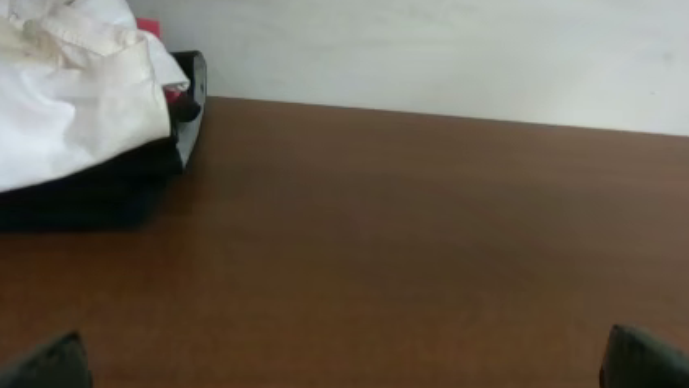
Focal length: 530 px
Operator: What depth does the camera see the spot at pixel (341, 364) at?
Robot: 12.2in
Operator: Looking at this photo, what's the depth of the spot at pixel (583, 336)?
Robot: 13.7in
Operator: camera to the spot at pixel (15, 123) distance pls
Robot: 12.2in
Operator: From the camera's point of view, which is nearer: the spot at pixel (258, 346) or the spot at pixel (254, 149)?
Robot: the spot at pixel (258, 346)
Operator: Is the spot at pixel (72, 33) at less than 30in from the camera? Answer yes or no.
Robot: yes
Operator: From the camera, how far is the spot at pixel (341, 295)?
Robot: 14.2in
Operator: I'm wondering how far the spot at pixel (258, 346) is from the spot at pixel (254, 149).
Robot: 9.6in
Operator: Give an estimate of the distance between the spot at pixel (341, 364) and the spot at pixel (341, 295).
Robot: 2.2in
